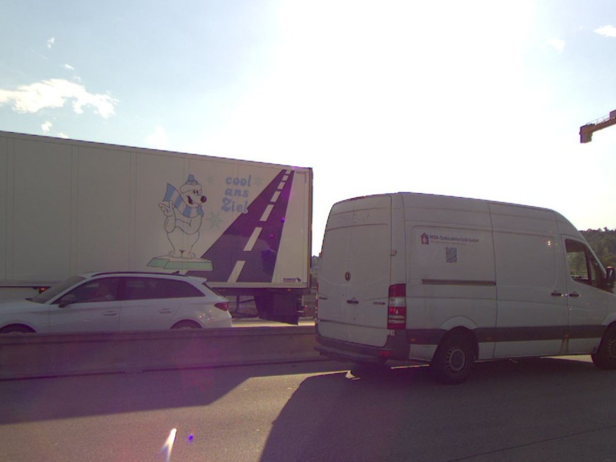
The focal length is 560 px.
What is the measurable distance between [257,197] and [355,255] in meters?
6.47

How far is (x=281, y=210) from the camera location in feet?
44.9

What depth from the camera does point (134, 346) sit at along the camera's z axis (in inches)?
310

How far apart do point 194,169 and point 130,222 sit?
73.6 inches

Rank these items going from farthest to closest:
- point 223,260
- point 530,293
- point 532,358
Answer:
point 223,260 → point 532,358 → point 530,293

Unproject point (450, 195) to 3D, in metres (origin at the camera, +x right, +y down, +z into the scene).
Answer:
(2.01, -0.48, 8.30)

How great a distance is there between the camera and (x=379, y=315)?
23.9ft

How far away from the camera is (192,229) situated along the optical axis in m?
12.4

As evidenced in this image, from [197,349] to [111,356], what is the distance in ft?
4.29

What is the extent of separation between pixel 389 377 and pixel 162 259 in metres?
6.07

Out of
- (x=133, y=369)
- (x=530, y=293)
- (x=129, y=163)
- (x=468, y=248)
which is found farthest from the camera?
(x=129, y=163)

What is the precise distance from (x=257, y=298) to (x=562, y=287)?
503 centimetres

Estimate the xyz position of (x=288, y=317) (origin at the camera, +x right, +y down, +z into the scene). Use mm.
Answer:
(-299, 1225, 8282)

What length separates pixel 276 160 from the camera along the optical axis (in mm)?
13672

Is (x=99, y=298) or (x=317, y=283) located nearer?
(x=317, y=283)

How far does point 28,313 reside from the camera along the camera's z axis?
8604 mm

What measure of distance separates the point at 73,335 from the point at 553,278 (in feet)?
24.0

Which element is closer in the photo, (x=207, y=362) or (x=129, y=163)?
(x=207, y=362)

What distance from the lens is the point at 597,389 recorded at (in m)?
7.58

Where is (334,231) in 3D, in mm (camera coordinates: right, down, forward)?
(332, 13, 7559)

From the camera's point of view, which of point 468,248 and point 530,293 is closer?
point 468,248

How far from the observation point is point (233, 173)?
42.7ft

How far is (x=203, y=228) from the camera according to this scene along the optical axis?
12568 millimetres
